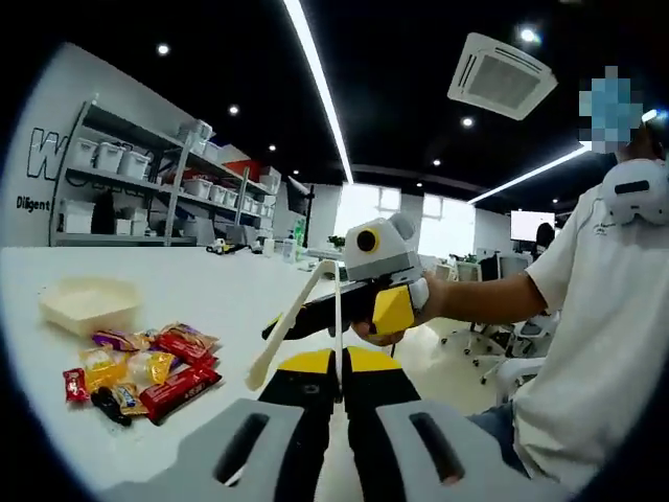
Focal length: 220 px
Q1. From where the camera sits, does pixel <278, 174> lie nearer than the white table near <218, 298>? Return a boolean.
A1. False

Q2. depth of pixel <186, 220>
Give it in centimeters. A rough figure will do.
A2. 237 cm.

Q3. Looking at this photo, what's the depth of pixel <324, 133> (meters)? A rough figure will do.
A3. 3.70 m.

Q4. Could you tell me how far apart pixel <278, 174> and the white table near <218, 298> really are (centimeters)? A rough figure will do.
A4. 514 cm.

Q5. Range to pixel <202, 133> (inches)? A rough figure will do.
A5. 86 in.

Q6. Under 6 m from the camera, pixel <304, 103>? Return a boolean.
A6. True

